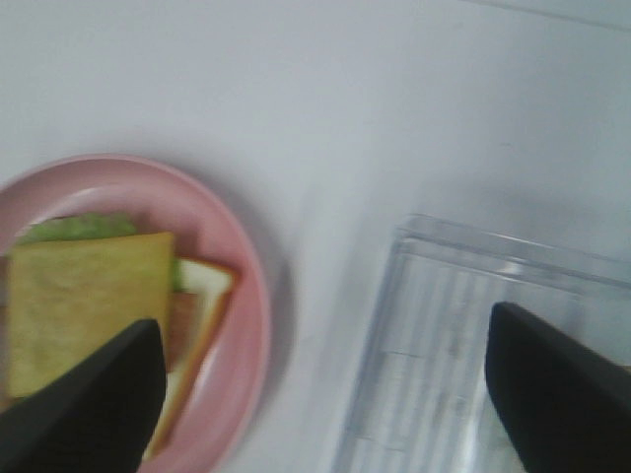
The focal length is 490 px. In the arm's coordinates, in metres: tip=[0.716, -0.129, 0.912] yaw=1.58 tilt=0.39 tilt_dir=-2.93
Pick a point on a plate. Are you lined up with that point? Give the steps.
Plate: pixel (163, 199)
Where the gripper would land: (332, 274)
Offset right in the picture ≈ -0.102 m
Offset up in the picture ≈ 0.045 m
Picture right, in the arm's axes = (cos(yaw), sin(yaw)) = (cos(1.58), sin(1.58)) = (-0.009, 1.000)
Picture up, in the arm's axes = (-sin(yaw), cos(yaw)) = (-1.000, -0.009)
Move = offset right × picture right + offset up × picture up = -0.102 × (-0.009, 1.000) + 0.045 × (-1.000, -0.009) = (-0.044, -0.102) m
New position = tip + move = (0.716, -0.129) + (-0.044, -0.102) = (0.672, -0.231) m
Distance to move = √((-0.044)² + (-0.102)²) = 0.111 m
Lined up (within 0.02 m)? 0.111 ≥ 0.02, so no
